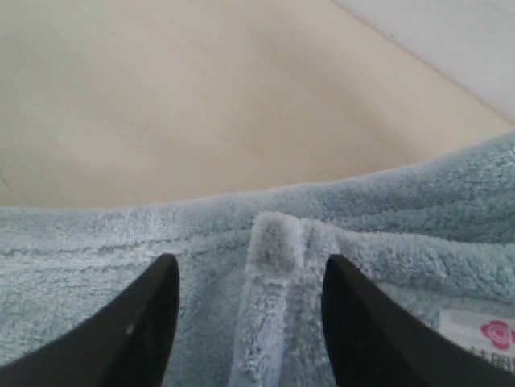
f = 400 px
- Left or right of the claw is the small white tag?
- The small white tag? right.
- In this wrist-cam shot, is the towel at (426, 227) right of the fingers?
- yes
- Would the gripper still be short of the towel at (426, 227) after advancing 5 cm in the direction it points?
- no
- Is the small white tag higher or lower than the gripper's aim point in the wrist camera, and by what distance?
- Go 0.9 cm down.
